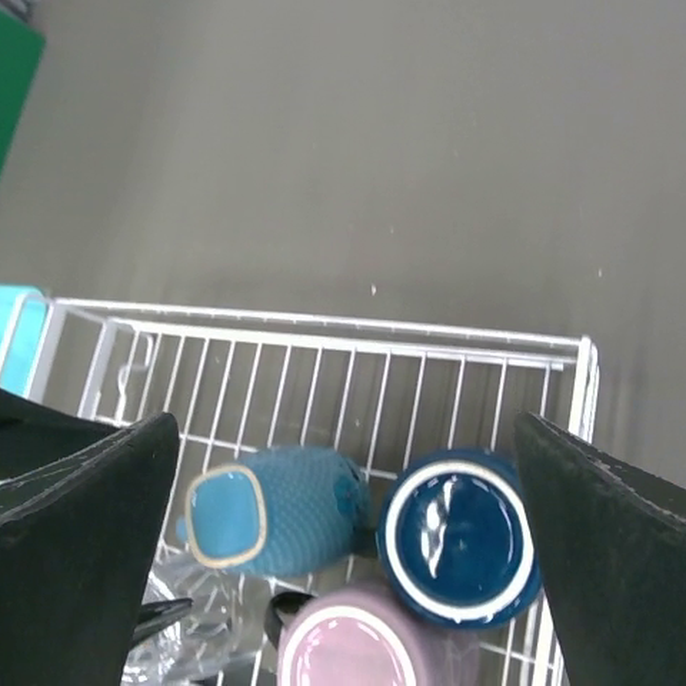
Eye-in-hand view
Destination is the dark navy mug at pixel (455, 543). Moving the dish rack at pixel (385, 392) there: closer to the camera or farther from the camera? closer
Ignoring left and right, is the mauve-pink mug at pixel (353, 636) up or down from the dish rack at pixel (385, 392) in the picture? down
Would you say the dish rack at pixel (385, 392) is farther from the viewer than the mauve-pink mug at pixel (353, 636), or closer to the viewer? farther
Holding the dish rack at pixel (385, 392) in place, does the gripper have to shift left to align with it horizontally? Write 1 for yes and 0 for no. 0
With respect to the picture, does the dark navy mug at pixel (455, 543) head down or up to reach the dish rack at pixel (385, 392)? up
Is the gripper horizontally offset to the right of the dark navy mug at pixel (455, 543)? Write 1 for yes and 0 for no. 0
